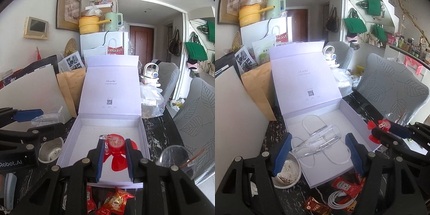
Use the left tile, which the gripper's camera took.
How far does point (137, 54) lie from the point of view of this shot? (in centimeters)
The camera is 344.8 cm from point (137, 54).
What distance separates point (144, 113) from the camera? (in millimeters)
Approximately 384 mm.
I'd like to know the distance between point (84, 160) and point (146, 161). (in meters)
roughly 0.052 m
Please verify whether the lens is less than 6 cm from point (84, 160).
no
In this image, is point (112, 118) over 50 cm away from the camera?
no
